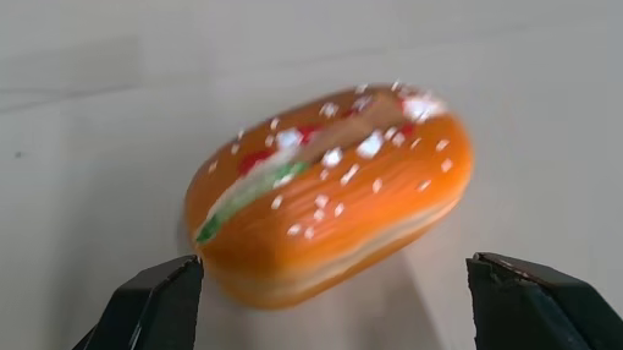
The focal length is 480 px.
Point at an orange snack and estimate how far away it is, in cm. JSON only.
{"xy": [341, 179], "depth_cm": 11.8}
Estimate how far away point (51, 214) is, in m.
0.15
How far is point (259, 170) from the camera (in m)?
0.12
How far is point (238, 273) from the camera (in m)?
0.12
